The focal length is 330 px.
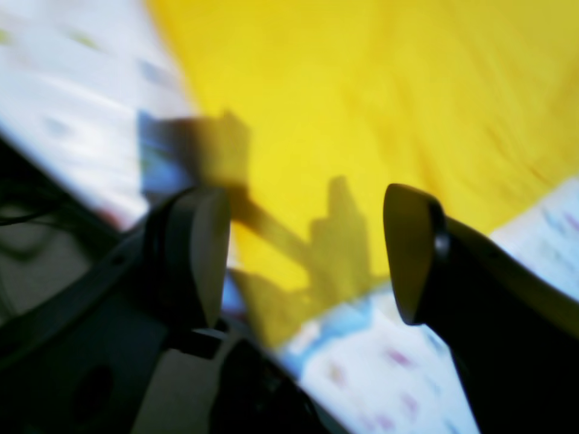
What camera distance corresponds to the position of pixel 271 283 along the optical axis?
0.478 ft

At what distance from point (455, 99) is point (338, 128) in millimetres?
76

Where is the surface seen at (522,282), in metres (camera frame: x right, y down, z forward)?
(0.046, 0.013, 0.063)

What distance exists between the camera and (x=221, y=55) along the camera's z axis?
0.402 feet

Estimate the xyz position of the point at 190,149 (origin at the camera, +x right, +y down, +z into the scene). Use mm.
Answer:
(-37, -25, 126)

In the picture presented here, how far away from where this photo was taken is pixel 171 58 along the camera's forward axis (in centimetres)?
11.9

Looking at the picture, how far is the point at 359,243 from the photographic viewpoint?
0.529 feet

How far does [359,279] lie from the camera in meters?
0.16

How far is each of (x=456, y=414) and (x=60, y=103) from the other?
10.37 inches

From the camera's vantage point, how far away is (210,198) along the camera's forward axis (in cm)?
9.3

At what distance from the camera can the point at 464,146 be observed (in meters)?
0.18

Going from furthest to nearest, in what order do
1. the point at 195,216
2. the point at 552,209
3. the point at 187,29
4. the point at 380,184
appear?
1. the point at 552,209
2. the point at 380,184
3. the point at 187,29
4. the point at 195,216

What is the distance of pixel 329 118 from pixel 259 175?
4.0cm

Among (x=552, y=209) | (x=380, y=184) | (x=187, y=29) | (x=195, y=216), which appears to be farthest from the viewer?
(x=552, y=209)

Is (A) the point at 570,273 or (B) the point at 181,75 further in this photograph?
(A) the point at 570,273

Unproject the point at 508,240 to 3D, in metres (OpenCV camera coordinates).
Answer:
(0.144, 0.016, 0.211)

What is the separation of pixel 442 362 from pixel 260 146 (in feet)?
0.55

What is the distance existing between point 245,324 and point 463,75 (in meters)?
0.17

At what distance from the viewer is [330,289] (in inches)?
6.21

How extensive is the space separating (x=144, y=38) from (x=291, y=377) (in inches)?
6.00

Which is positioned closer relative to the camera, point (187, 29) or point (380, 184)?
point (187, 29)

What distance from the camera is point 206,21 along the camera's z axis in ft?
0.39

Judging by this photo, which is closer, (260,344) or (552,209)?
(260,344)
